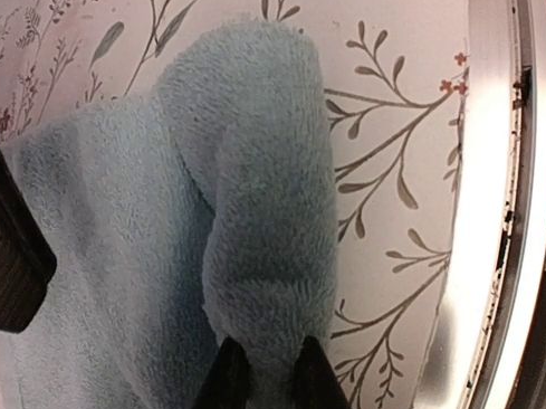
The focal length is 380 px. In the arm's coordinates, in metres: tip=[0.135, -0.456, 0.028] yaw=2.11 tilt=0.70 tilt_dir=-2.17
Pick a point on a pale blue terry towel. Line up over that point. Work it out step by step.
Pale blue terry towel: pixel (180, 199)
Spot straight below the gripper: (271, 352)
Offset right in the image ≈ -0.033 m
Offset up in the image ≈ 0.043 m
Image right, in the arm's axes = (cos(yaw), sin(yaw)) = (cos(2.11), sin(2.11)) = (-0.513, 0.858)
Image up, in the arm's axes = (-sin(yaw), cos(yaw)) = (-0.858, -0.513)
Move = offset right · image right + offset up · image up = -0.033 · (-0.513, 0.858) + 0.043 · (-0.858, -0.513) = (-0.020, -0.050) m
Target = tip + move = (0.135, -0.456) + (-0.020, -0.050) = (0.115, -0.506) m
Length of the move = √((-0.020)² + (-0.050)²) = 0.054 m
Lined up before the move (within 0.02 m)? 0.054 ≥ 0.02, so no
